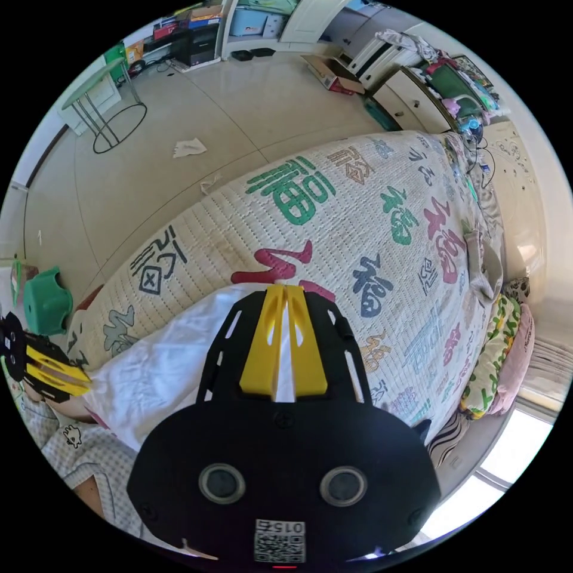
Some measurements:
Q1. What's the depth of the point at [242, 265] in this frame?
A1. Somewhere near 6.8 in.

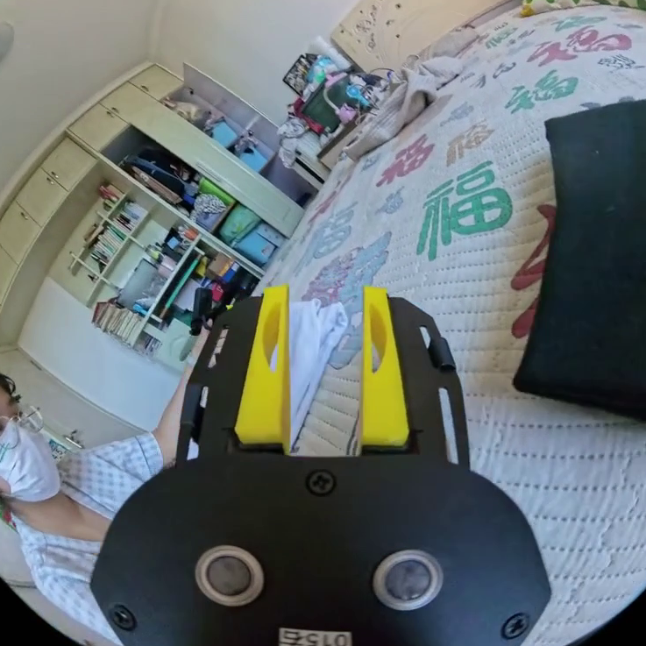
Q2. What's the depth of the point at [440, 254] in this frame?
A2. Somewhere near 7.4 in.

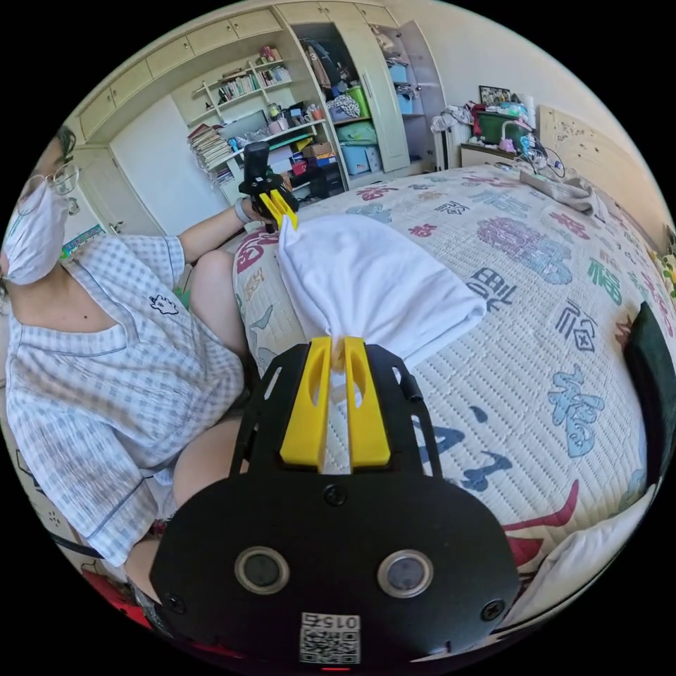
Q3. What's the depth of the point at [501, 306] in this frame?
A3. Somewhere near 7.1 in.

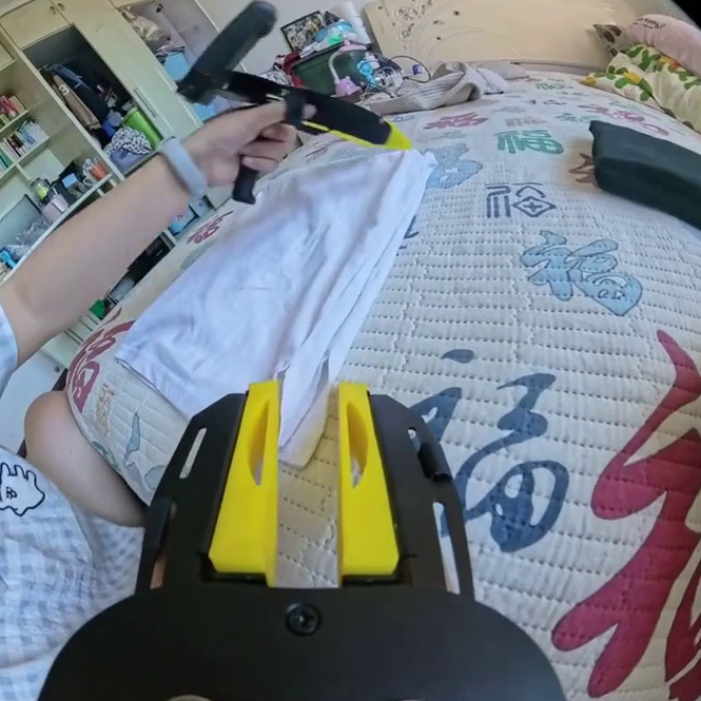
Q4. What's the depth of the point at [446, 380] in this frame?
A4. Somewhere near 6.4 in.

